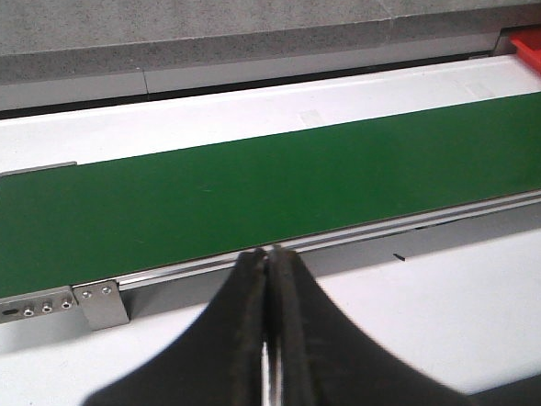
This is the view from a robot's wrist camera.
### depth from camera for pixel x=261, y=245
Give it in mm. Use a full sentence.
In this image, the depth of pixel x=261, y=245 is roughly 403 millimetres.

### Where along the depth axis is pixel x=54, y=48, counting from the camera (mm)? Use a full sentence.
The camera is separated from pixel x=54, y=48 by 574 millimetres.

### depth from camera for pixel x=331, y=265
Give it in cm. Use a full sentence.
From the viewpoint of this photo, pixel x=331, y=265 is 47.3 centimetres away.

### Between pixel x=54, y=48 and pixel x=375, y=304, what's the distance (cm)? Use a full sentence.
The actual distance between pixel x=54, y=48 and pixel x=375, y=304 is close to 50.0 centimetres.

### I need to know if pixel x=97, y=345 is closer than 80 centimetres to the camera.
yes

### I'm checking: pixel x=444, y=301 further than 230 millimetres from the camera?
yes

